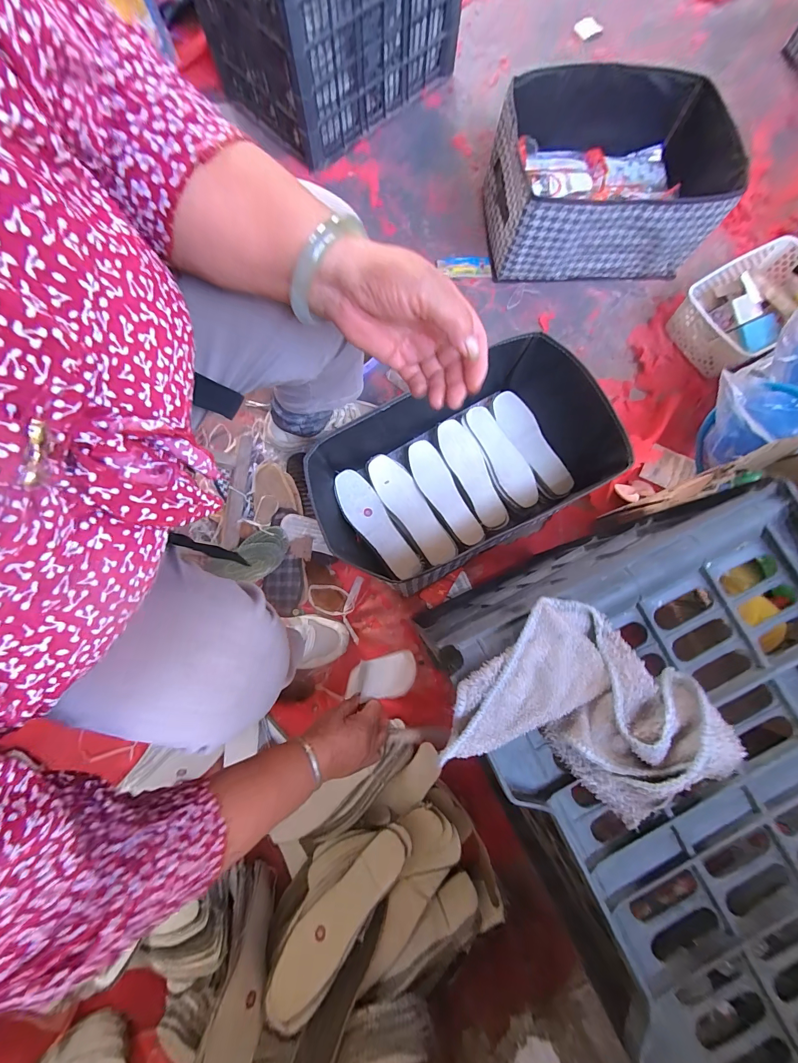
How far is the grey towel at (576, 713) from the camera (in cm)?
21.1
